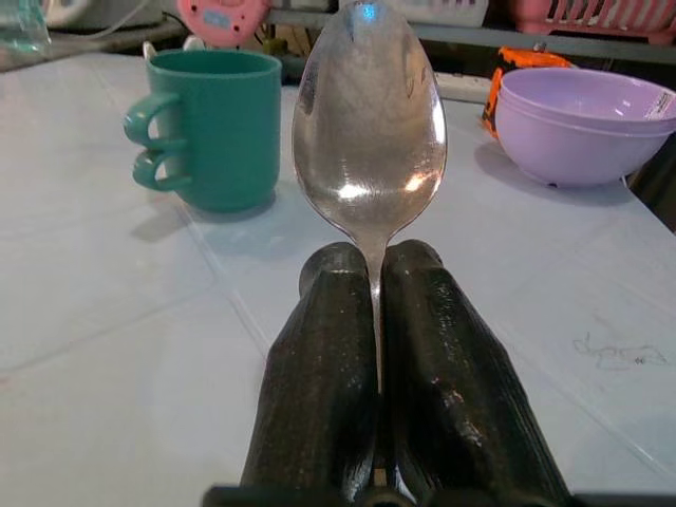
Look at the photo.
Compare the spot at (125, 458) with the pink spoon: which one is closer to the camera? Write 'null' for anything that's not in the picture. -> null
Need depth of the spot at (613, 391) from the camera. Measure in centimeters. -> 19.2
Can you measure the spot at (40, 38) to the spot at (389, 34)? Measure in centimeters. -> 73.3
